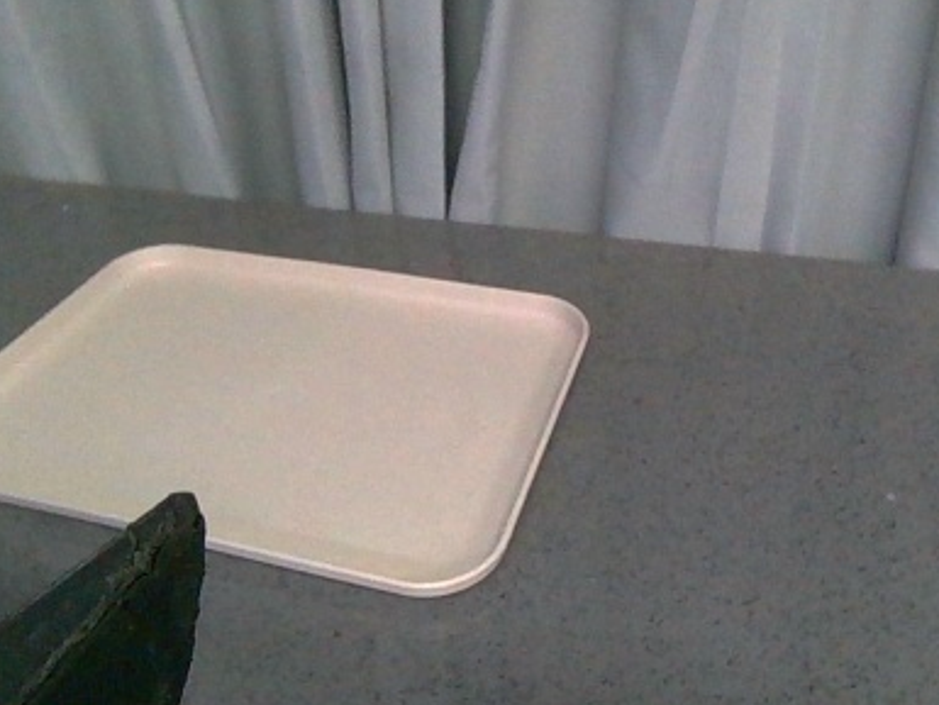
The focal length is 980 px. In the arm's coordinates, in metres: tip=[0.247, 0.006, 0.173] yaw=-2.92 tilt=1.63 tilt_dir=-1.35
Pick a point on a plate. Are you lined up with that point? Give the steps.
Plate: pixel (259, 408)
Going straight down, the gripper lands: below the image
Error right in the image ~ -0.154 m
Error up in the image ~ 0.348 m
Image right, in the arm's axes = (cos(yaw), sin(yaw)) = (cos(-2.92), sin(-2.92)) = (-0.976, -0.220)
Image up, in the arm's axes = (-sin(yaw), cos(yaw)) = (0.220, -0.976)
Move = error right * image right + error up * image up = -0.154 * (-0.976, -0.220) + 0.348 * (0.220, -0.976) = (0.227, -0.306) m
New position = tip + move = (0.247, 0.006) + (0.227, -0.306) = (0.474, -0.300) m
Length of the move = sqrt(0.227**2 + (-0.306)**2) = 0.381 m
Lined up (within 0.02 m)? 0.381 >= 0.02, so no
